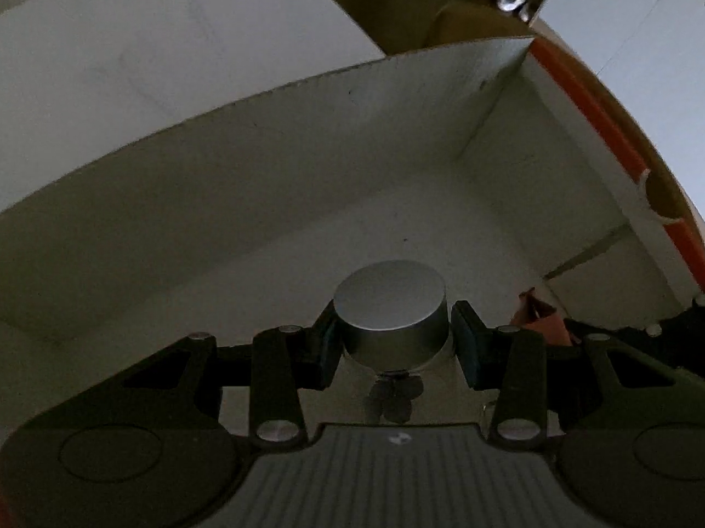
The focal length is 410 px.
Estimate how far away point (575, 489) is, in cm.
4.4
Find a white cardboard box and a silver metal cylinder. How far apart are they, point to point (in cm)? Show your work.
White cardboard box: at (305, 154), depth ~ 16.6 cm
Silver metal cylinder: at (392, 307), depth ~ 11.8 cm
Gap across the image ~ 6.4 cm
Depth gap = 16.6 - 11.8 = 4.8 cm
Straight-line distance = sqrt(gap across the image**2 + depth gap**2) = sqrt(6.4**2 + 4.8**2) = 8.0 cm
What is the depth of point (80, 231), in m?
0.11
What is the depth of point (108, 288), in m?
0.15
